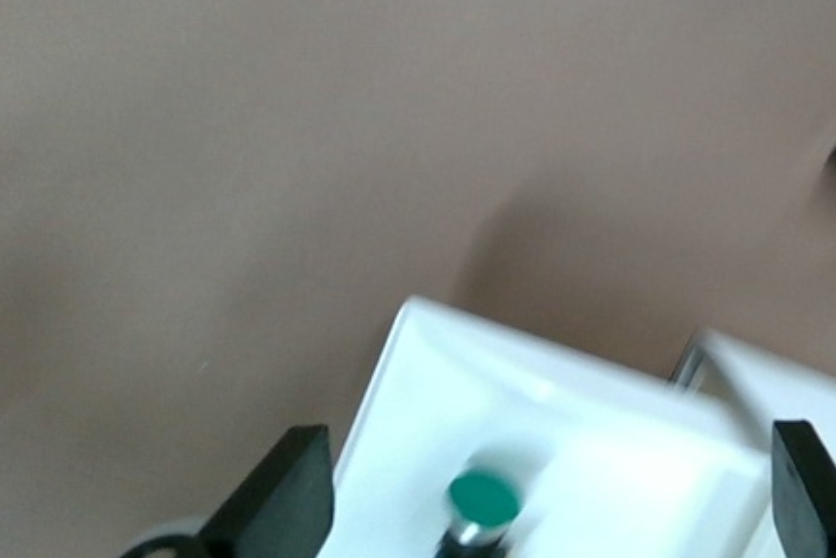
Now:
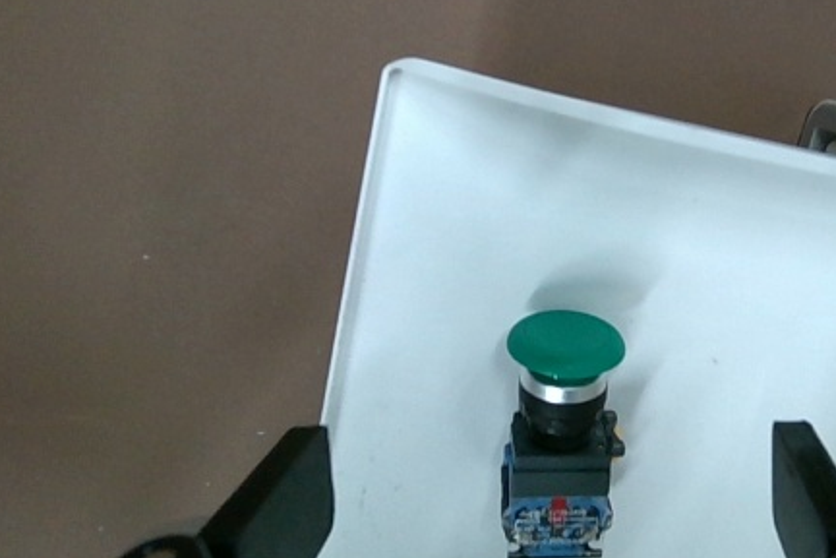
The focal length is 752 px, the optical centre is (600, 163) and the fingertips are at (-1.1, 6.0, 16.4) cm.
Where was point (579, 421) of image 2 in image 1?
[483, 551]
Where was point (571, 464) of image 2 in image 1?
out of view
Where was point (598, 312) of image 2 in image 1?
[507, 481]
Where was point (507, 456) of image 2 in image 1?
out of view
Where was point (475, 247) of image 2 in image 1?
[437, 421]
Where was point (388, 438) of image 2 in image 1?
[356, 539]
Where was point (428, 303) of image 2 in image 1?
[400, 453]
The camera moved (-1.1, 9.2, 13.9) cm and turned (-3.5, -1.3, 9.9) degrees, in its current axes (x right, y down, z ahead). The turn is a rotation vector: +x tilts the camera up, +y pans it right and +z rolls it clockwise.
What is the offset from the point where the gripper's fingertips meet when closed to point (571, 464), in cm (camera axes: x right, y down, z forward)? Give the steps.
Match in image 1: out of view, so can't triangulate
Estimated depth ≈ 23.9 cm
Right of the camera = (x - centre x) · depth / focal length = (571 - 600) · 23.9 / 752 = -0.9 cm
Down from the camera = (y - centre y) · depth / focal length = (464 - 163) · 23.9 / 752 = 9.6 cm
From the fingertips = (right, down, depth) - fingertips = (-0.9, 9.6, 23.9) - (-1.1, 6.0, 16.4) = (0.2, 3.6, 7.5) cm
Between the fingers? no
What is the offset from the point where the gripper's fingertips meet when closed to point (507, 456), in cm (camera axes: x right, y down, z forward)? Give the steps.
Match in image 1: out of view, so can't triangulate
Estimated depth ≈ 24.7 cm
Right of the camera = (x - centre x) · depth / focal length = (507 - 600) · 24.7 / 752 = -3.1 cm
Down from the camera = (y - centre y) · depth / focal length = (456 - 163) · 24.7 / 752 = 9.6 cm
From the fingertips = (right, down, depth) - fingertips = (-3.1, 9.6, 24.7) - (-1.1, 6.0, 16.4) = (-2.0, 3.6, 8.3) cm
Between the fingers? no
